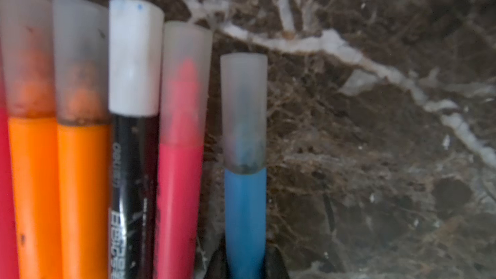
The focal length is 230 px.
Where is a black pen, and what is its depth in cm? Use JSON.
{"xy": [132, 198], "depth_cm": 7.7}
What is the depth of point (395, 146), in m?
0.09
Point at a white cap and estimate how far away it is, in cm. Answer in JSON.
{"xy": [134, 56], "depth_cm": 6.8}
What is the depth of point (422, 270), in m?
0.10
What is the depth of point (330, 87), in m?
0.08
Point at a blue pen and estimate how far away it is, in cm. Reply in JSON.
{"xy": [245, 211], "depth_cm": 7.7}
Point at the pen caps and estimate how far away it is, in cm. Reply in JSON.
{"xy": [26, 49], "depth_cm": 6.9}
